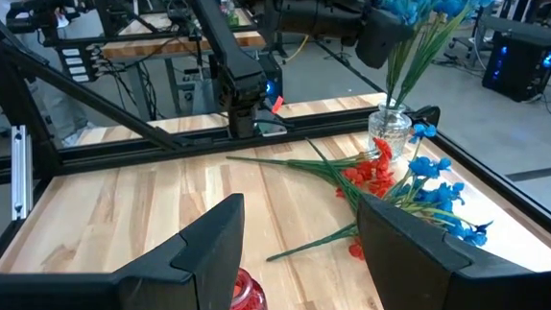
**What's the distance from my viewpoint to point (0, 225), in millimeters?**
474 millimeters

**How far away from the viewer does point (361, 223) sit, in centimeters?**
10.1 centimeters

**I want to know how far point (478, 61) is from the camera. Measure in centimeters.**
343.1 centimeters

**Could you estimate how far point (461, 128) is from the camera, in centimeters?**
237.0 centimeters

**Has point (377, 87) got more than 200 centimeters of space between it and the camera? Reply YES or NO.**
YES

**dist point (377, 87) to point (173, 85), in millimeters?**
1929 millimeters

